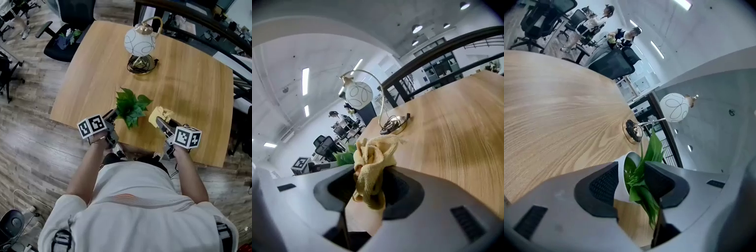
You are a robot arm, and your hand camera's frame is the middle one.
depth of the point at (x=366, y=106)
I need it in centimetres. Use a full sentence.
The z-distance from the camera to the point at (x=366, y=106) is 121 cm.
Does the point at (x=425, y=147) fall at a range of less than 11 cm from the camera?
No.
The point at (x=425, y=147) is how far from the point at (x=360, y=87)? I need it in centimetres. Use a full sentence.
Measured point to point, the point at (x=360, y=87) and the point at (x=425, y=147) are 34 cm apart.
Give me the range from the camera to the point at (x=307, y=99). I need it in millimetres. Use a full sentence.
The z-distance from the camera to the point at (x=307, y=99) is 3083 mm.
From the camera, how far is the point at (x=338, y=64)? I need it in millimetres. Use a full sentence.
The camera sees the point at (x=338, y=64) at a depth of 2903 mm.
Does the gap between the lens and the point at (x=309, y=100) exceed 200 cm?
Yes.
